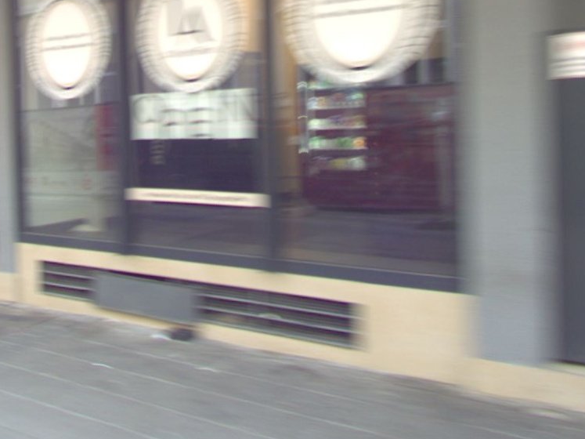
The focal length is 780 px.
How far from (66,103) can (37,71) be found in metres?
0.66

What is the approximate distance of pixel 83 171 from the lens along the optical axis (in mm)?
6494

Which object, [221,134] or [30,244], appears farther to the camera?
[30,244]

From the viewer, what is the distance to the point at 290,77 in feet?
14.9

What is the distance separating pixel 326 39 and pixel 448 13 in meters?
0.67

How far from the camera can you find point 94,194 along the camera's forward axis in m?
6.62

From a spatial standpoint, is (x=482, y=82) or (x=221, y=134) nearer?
(x=482, y=82)

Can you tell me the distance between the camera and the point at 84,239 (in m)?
6.36

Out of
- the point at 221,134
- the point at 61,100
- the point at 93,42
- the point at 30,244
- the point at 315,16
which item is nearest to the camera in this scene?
the point at 315,16

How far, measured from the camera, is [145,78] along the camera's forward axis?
16.8 ft

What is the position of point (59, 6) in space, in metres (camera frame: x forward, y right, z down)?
(5.43, -1.69, -1.50)

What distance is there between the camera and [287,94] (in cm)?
465

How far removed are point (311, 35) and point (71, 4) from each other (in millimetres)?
1967

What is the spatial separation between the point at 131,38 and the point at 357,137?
1.76m

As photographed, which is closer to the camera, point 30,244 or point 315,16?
point 315,16

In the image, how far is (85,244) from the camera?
6416mm

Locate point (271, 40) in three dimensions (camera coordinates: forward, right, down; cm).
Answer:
(456, -13, -101)

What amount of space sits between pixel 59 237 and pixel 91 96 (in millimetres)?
1308

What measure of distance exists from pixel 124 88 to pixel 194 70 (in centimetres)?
58

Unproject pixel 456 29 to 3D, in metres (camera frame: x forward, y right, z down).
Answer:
(4.13, 0.81, -0.94)

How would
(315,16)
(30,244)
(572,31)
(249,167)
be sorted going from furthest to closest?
(249,167) > (30,244) > (315,16) > (572,31)

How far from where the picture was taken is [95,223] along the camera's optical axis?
666 centimetres

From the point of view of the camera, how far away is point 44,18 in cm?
593
